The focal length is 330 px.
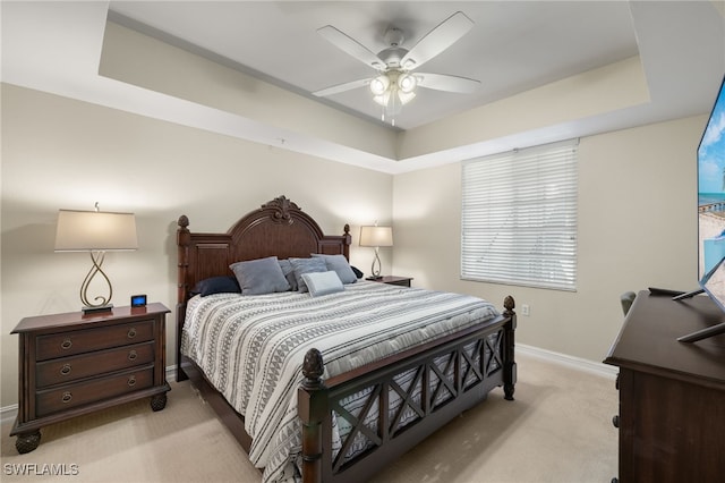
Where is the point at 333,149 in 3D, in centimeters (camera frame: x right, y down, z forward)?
(-35, -111, 391)

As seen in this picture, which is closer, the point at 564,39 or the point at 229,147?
the point at 564,39

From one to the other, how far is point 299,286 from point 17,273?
81.2 inches

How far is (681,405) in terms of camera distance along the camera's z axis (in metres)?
0.82

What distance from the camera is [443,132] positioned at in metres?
3.90

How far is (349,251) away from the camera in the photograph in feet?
15.0

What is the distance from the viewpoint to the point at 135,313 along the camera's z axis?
7.98 feet

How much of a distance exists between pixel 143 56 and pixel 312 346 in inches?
96.2

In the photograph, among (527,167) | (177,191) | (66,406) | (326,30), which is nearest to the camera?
(326,30)

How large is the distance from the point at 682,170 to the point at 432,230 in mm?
2595

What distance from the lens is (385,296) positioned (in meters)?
2.90

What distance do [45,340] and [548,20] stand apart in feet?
12.8

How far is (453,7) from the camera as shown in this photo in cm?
210

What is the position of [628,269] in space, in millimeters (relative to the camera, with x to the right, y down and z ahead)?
(2504, 262, 3076)

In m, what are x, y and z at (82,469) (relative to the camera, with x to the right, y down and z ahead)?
(-1.59, 1.30, 1.85)

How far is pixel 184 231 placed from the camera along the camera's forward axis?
3.01 m

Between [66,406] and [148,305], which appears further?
[148,305]

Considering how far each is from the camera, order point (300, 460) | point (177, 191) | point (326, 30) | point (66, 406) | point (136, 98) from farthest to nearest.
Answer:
point (177, 191) > point (136, 98) > point (66, 406) > point (326, 30) > point (300, 460)

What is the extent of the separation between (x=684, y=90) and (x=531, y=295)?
7.27 feet

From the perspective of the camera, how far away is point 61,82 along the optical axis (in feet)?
7.66

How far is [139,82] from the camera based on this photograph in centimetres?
240

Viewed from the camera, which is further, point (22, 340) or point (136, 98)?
point (136, 98)

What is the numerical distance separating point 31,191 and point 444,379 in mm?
3223
